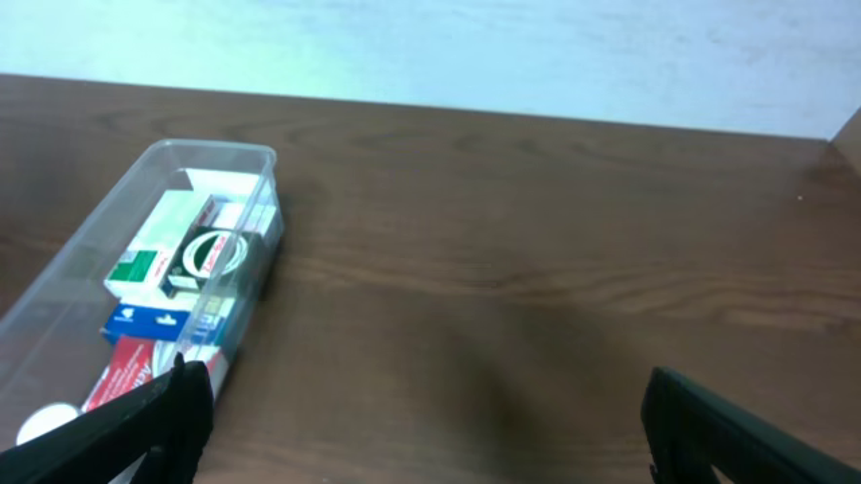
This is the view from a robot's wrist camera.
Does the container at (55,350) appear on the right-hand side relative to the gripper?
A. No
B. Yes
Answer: A
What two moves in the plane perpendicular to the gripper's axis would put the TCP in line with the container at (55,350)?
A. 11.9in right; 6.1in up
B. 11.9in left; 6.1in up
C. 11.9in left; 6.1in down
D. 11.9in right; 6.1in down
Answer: C
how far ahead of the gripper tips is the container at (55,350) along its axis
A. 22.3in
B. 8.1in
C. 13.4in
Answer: B
